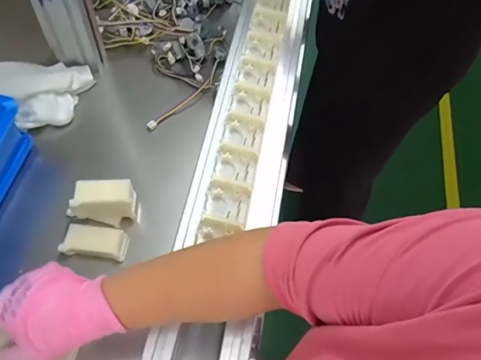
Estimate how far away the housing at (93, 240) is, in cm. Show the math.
Opposite edges: (58, 245), (125, 255)
Real size ~ 9.3 cm
Size in pixels = sqrt((125 - 58)**2 + (255 - 245)**2) = 68 px
Focal length ~ 410 px
Distance = focal length * real size / size in pixels = 410 * 9.3 / 68 = 56.1 cm
